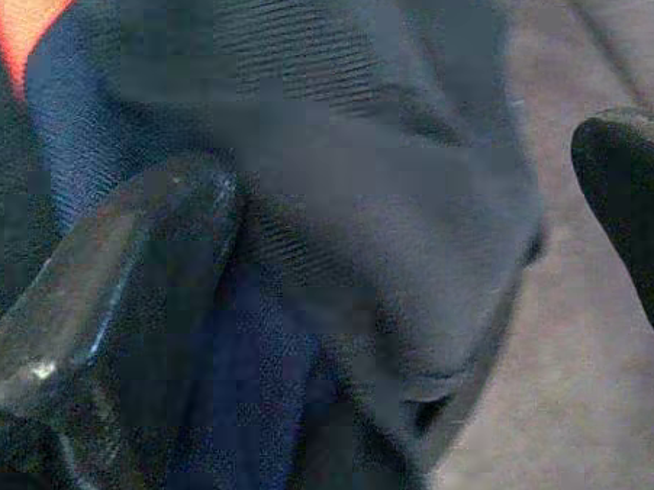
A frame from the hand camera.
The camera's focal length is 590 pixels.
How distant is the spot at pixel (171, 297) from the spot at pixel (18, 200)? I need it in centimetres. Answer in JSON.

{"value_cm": 4.1}

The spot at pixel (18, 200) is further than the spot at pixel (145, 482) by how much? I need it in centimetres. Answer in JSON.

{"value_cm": 2.6}

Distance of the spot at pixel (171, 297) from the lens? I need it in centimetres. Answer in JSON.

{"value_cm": 7.7}

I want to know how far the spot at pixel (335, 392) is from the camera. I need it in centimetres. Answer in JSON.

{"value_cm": 10.2}

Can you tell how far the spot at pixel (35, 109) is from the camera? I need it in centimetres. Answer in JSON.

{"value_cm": 9.5}

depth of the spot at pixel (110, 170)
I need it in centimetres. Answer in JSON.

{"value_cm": 9.5}

